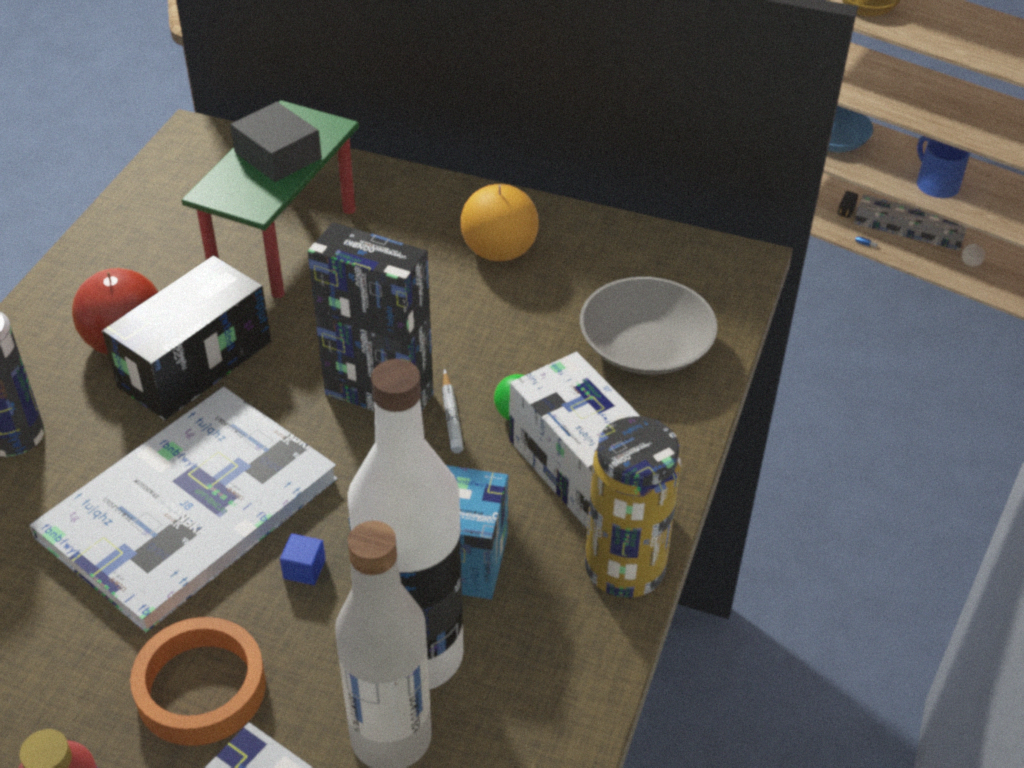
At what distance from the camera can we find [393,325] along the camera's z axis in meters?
1.17

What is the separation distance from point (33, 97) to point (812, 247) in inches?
62.67

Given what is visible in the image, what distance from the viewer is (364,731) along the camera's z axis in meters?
0.98

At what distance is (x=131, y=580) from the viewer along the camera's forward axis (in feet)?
3.62

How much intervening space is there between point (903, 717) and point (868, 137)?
1.08m

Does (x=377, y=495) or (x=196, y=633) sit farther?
(x=196, y=633)

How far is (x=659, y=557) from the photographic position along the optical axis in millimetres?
1090

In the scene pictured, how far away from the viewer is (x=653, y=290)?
134.9 centimetres

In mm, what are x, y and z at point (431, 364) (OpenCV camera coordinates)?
(-72, -17, 1248)

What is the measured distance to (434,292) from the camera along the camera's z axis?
1.38m

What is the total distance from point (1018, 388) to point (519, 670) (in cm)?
149.3

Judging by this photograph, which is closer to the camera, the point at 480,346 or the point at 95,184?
the point at 480,346

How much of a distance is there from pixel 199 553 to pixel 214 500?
0.182 feet

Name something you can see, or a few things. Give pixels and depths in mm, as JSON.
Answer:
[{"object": "bottle", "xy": [383, 655], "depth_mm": 909}]

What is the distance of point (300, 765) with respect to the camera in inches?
37.20

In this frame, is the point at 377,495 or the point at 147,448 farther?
the point at 147,448

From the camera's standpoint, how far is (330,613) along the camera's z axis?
1106mm

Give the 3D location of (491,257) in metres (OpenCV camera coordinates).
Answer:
(-0.020, -0.125, 1.384)
